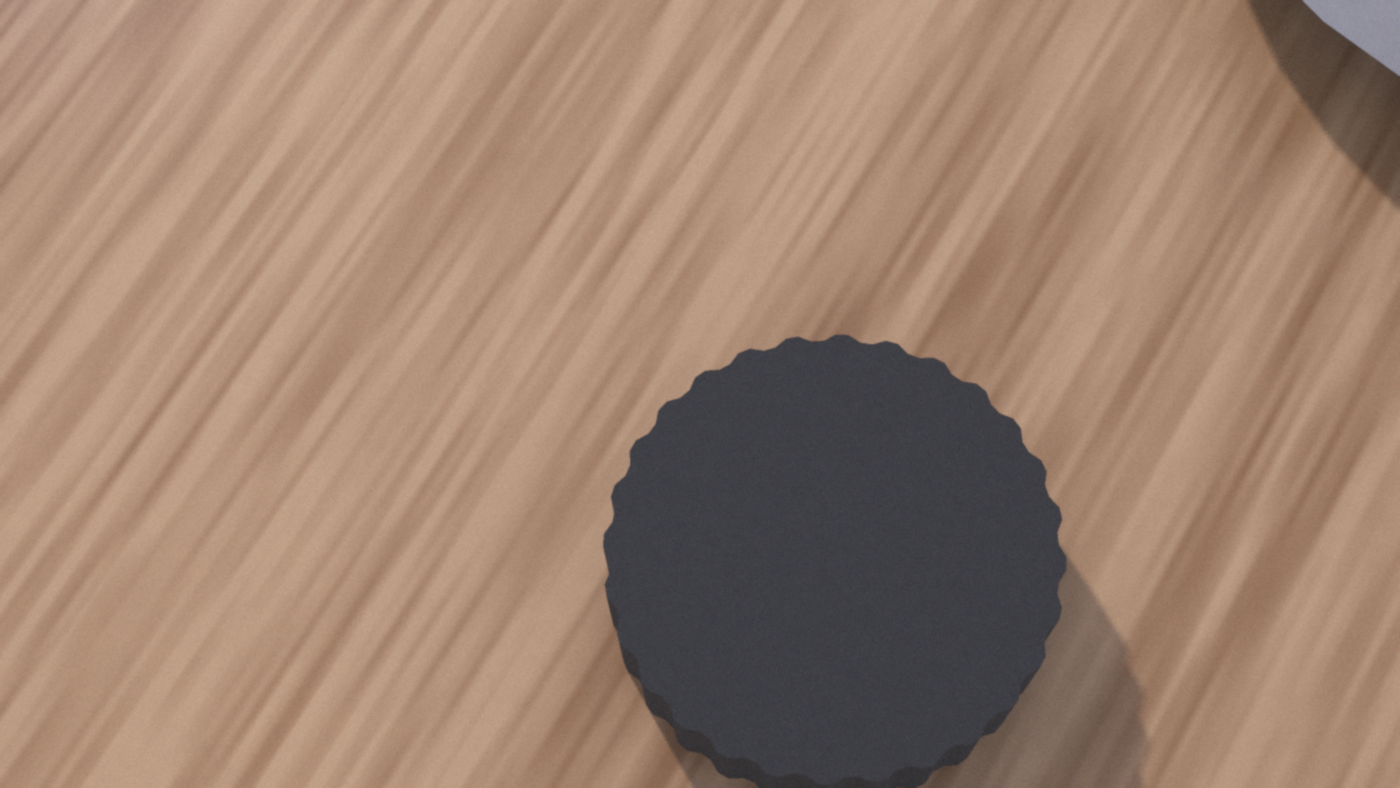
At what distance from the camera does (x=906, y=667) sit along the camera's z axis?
0.861ft

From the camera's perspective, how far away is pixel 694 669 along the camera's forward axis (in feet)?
0.862

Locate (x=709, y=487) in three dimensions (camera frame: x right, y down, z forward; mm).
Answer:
(1, 12, 270)

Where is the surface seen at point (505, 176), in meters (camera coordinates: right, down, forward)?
(-0.027, -0.030, 0.302)

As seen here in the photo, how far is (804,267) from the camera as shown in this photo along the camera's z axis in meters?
0.297

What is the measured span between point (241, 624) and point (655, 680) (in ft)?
0.190

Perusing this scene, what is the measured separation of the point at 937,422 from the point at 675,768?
0.055 metres

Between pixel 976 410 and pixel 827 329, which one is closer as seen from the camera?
pixel 976 410

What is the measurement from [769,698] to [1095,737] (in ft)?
0.148

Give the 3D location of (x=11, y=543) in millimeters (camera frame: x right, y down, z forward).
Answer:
(-91, 20, 286)

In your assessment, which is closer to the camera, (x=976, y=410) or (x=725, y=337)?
(x=976, y=410)

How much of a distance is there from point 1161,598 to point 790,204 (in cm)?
7.3

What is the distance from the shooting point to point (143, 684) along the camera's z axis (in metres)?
0.280

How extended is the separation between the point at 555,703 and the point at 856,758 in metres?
0.042

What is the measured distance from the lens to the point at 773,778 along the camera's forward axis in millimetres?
261

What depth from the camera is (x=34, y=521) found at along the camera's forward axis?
287mm

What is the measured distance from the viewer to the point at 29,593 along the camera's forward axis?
284 mm

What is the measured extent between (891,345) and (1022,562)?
32 mm

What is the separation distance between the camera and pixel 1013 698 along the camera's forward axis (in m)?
0.261

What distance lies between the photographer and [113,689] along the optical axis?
280 millimetres

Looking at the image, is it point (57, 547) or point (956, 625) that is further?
point (57, 547)
